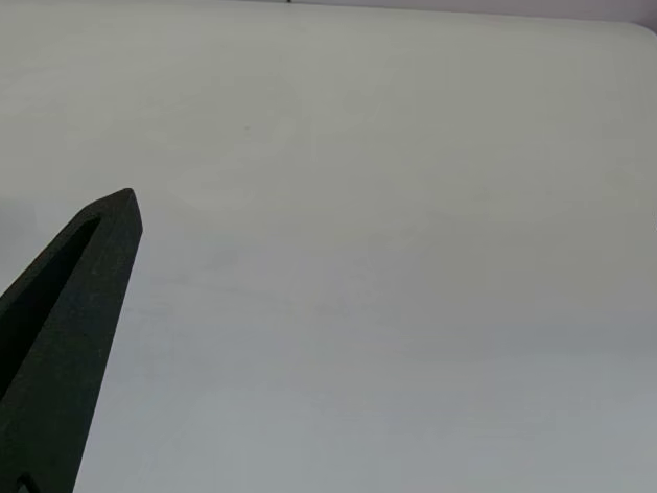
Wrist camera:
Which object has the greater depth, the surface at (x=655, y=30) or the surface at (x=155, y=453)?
The surface at (x=655, y=30).
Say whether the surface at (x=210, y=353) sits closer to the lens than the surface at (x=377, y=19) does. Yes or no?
Yes.
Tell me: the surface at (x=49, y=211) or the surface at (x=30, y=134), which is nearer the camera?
The surface at (x=49, y=211).
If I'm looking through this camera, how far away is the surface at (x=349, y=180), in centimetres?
46.2 cm.
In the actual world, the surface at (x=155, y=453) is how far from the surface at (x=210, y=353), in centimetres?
6.0 cm.
